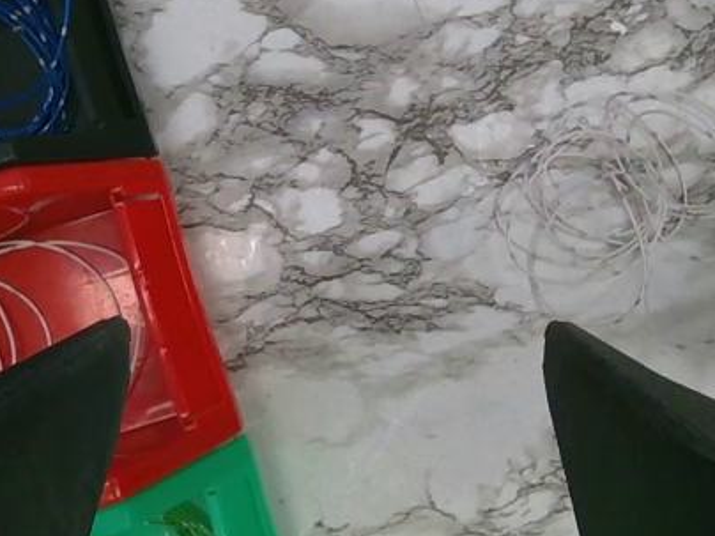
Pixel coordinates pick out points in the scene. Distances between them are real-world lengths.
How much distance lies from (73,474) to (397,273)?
220 millimetres

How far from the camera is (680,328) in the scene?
33.7 cm

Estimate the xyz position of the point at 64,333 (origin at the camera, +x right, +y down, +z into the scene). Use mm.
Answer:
(-131, 29, 311)

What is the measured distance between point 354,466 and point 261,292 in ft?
0.302

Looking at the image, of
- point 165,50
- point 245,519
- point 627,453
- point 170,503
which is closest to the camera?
point 627,453

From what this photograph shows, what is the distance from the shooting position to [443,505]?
32.9 centimetres

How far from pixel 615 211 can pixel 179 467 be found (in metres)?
0.229

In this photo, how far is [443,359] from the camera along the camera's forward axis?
329mm

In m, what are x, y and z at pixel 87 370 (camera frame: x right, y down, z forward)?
(-0.049, 0.019, 0.127)

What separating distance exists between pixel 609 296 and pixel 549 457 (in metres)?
0.083

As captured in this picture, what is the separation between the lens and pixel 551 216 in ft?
1.090

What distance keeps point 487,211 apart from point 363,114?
0.245ft

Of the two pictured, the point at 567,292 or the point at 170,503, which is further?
the point at 567,292

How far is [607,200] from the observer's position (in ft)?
1.096

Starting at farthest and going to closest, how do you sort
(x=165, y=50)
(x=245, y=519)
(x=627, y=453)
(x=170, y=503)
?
(x=165, y=50), (x=245, y=519), (x=170, y=503), (x=627, y=453)

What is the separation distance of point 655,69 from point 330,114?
16.2 cm

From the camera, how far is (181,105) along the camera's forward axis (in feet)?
1.048

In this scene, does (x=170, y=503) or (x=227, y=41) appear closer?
(x=170, y=503)

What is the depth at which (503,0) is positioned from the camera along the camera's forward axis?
1.083ft

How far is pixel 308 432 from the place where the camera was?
1.065 feet

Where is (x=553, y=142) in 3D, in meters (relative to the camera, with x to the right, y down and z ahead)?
(0.094, -0.061, 0.332)

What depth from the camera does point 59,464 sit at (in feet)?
0.380

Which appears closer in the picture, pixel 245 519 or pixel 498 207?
pixel 245 519
